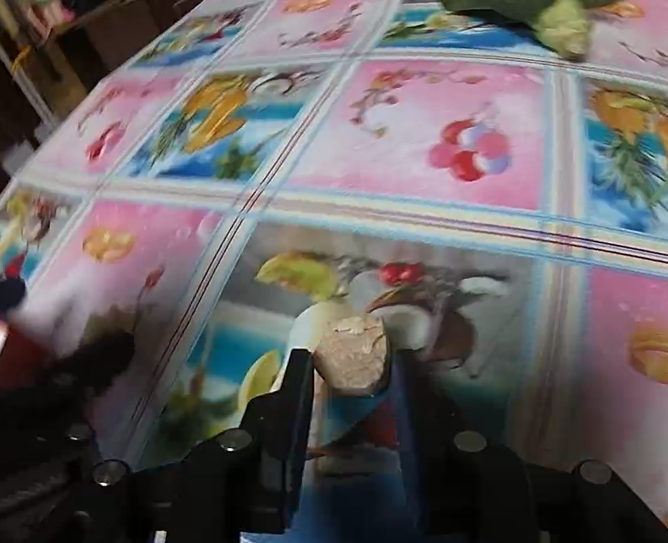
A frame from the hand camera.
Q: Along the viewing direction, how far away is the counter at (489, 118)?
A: Approximately 7.7 inches.
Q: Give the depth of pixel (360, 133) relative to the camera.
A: Approximately 8.3 inches.
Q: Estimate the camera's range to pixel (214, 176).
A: Approximately 8.8 inches.
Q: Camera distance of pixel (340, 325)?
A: Approximately 5.0 inches.
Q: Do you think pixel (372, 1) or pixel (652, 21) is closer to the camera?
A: Pixel (652, 21).
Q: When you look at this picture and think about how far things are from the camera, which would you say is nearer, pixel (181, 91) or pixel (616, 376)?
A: Pixel (616, 376).
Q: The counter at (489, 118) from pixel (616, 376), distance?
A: Approximately 5.6 inches.
